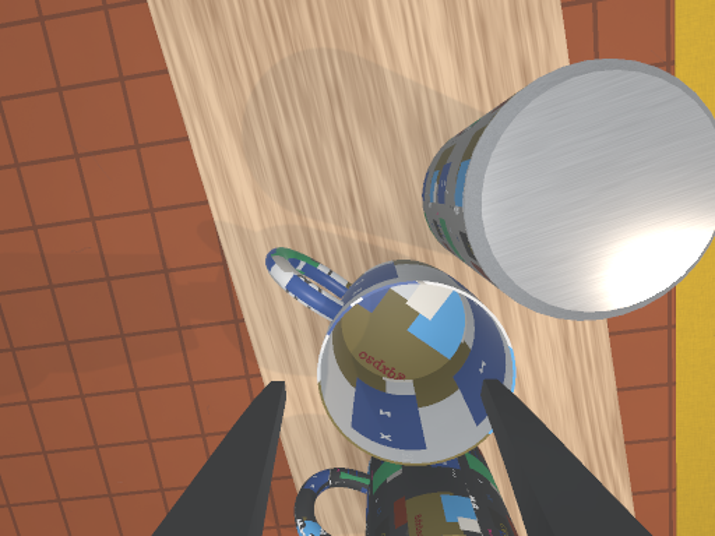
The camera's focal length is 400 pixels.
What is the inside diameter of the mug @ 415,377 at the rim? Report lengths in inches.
3
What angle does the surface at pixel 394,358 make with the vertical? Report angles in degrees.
90
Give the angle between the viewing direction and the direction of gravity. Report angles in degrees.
11
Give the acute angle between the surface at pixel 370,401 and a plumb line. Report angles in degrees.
3
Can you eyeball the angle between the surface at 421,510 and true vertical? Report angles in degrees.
0
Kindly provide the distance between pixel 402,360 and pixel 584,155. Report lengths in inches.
6
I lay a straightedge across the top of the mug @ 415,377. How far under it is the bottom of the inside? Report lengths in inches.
3
